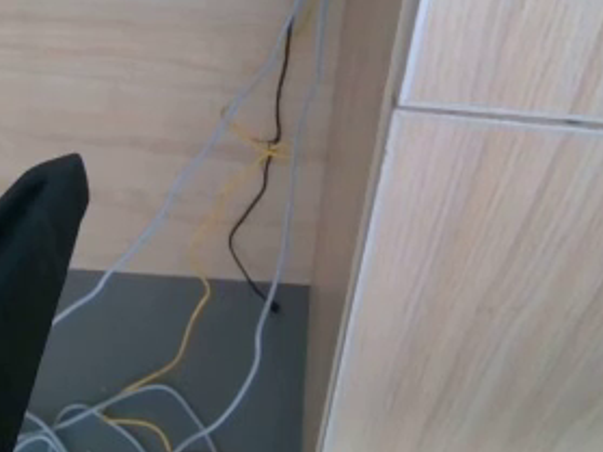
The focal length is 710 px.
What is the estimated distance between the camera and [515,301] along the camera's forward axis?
1.604 feet

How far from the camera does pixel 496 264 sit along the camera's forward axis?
460 mm

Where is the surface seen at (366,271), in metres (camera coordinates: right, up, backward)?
(0.042, -0.030, -0.473)

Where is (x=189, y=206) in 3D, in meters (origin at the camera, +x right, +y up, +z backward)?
(-0.182, 0.030, -1.199)

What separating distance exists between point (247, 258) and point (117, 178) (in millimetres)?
265

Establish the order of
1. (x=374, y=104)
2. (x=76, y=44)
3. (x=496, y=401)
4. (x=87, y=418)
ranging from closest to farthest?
(x=374, y=104) → (x=496, y=401) → (x=76, y=44) → (x=87, y=418)

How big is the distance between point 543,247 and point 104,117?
781 mm

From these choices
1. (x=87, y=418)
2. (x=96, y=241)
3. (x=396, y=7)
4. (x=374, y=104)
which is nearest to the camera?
(x=396, y=7)

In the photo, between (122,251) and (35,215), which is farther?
(122,251)

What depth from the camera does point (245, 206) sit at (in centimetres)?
118.8

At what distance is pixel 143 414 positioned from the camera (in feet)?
3.822

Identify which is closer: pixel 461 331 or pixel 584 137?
pixel 584 137

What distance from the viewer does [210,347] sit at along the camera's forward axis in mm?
1236

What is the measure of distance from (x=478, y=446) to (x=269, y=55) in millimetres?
561

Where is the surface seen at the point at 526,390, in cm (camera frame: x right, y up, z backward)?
(17.8, -13.0, -57.8)

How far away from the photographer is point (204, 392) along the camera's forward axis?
1.190 metres

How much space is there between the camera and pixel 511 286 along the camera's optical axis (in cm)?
47.8

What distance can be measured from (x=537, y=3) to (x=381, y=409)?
39.3cm

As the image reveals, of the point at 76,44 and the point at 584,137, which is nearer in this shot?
the point at 584,137

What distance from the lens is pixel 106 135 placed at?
1.096m

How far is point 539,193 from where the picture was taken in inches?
16.14

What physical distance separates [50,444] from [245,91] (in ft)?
2.008

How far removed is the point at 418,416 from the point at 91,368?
2.432ft
